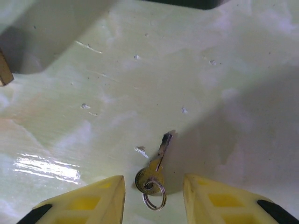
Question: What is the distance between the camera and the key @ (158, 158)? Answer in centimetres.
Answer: Around 9.9 centimetres.

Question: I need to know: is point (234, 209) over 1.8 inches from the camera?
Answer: Yes.

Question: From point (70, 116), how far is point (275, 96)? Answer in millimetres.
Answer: Around 115 millimetres.

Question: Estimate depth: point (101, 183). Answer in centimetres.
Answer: Around 8.2 centimetres.

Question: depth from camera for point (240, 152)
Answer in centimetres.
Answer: Around 10.0 centimetres.

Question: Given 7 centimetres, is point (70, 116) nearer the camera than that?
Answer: No.

